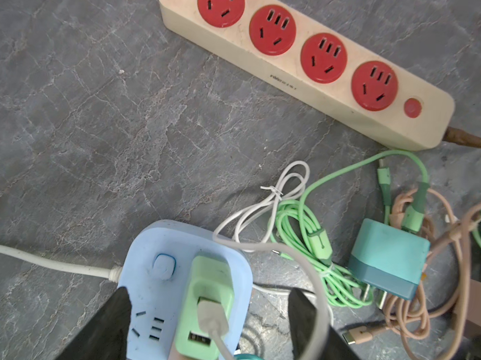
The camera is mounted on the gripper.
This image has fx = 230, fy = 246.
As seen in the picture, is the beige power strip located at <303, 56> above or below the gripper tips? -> Above
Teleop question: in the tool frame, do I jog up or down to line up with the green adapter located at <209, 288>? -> down
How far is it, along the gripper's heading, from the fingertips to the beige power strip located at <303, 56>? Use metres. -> 0.133
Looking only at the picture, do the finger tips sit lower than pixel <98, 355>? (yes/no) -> No
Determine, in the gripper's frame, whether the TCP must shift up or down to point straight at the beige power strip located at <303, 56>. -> up
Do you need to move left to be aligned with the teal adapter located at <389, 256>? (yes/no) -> No
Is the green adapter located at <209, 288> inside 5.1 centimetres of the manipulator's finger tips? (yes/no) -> Yes
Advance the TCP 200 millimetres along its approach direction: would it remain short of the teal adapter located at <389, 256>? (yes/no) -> No
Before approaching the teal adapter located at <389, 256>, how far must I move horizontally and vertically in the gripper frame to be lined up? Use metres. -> 0.132 right, 0.041 down
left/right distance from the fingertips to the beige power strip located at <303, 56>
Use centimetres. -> 7.2 right
